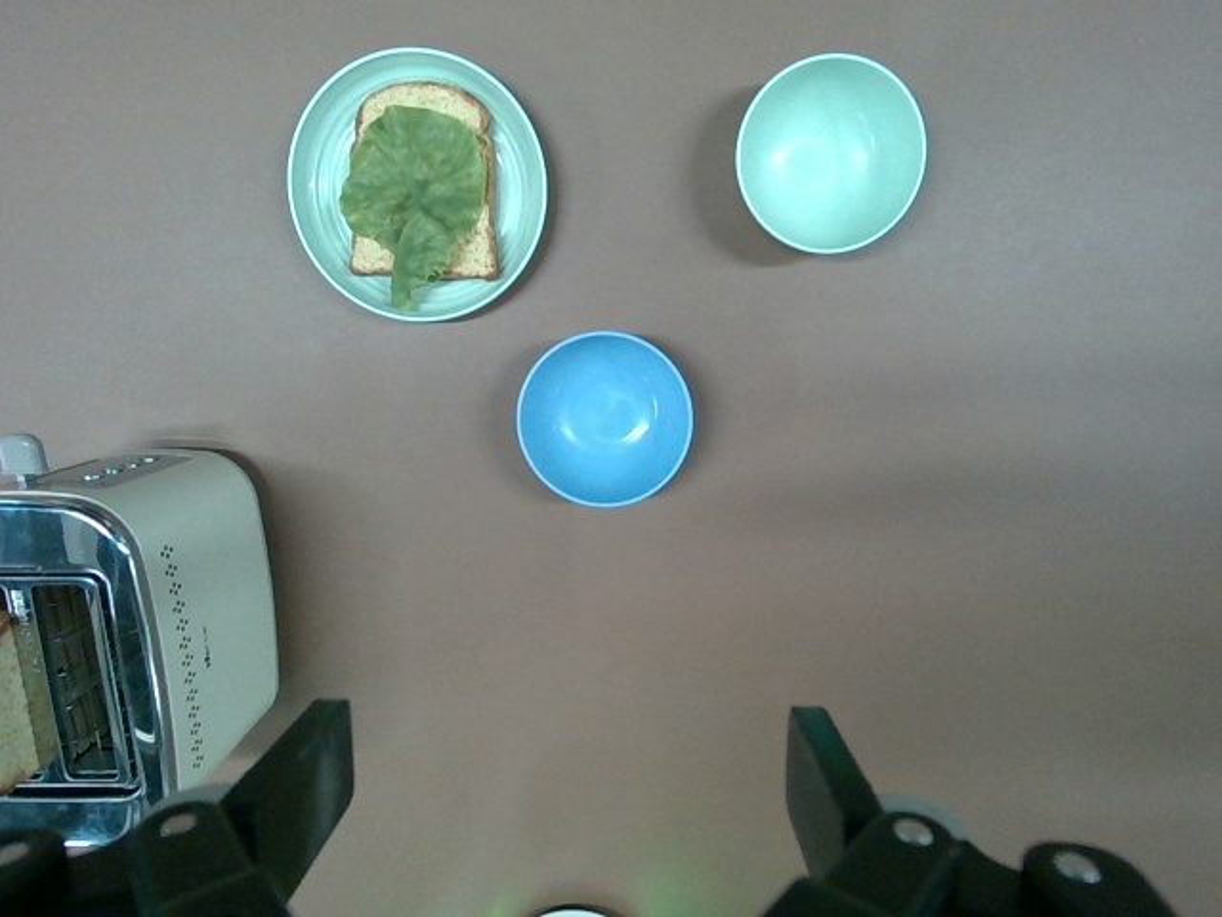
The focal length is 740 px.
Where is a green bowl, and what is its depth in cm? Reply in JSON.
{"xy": [829, 157], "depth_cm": 56.6}
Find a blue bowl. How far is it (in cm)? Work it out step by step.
Location: (604, 402)
Endpoints: (605, 331), (605, 507)
Apparent size = 507 - 331 = 176 px
Real size ≈ 13.7 cm
Distance = focal length * real size / apparent size = 740 * 13.7 / 176 = 57.6 cm
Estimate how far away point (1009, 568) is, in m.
0.639
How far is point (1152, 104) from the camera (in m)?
0.563
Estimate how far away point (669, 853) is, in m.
0.701
